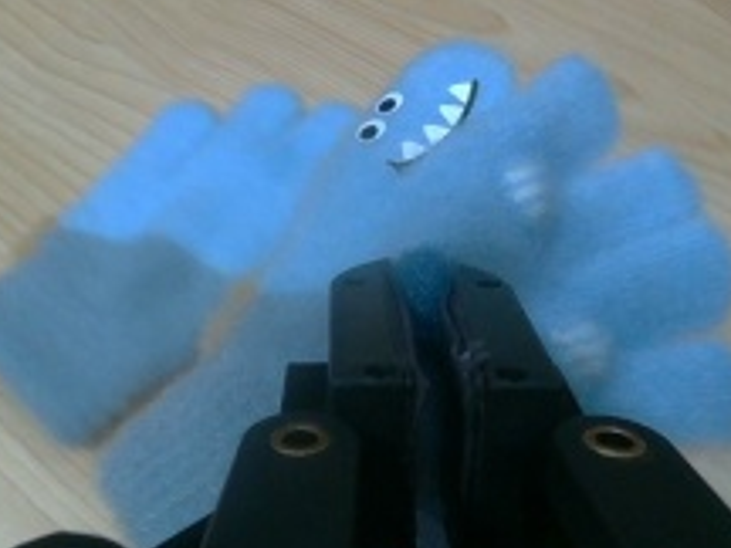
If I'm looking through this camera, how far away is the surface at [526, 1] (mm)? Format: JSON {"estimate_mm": 267}
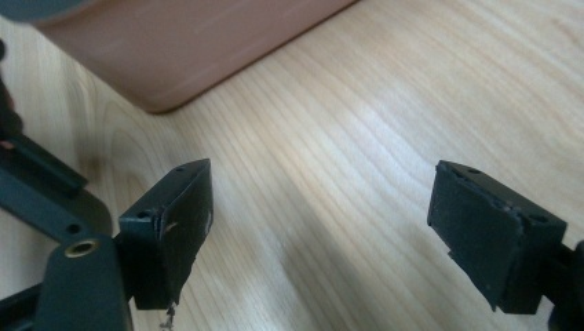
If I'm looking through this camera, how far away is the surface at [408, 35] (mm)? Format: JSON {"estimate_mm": 166}
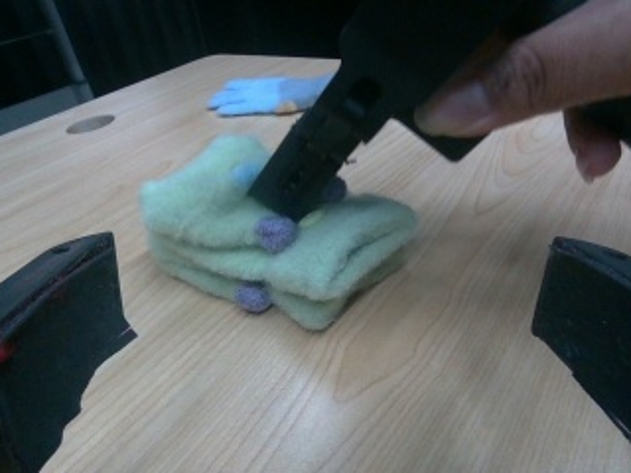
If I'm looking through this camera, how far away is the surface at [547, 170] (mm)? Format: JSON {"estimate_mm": 254}
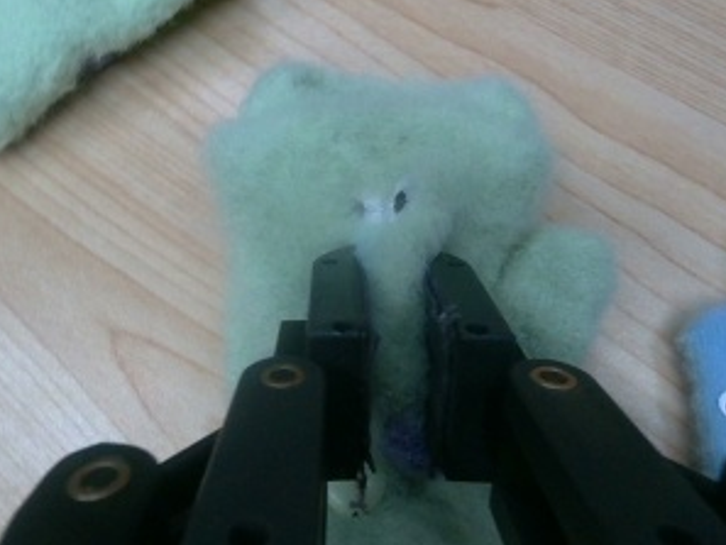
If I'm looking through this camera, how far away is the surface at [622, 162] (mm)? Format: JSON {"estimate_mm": 131}
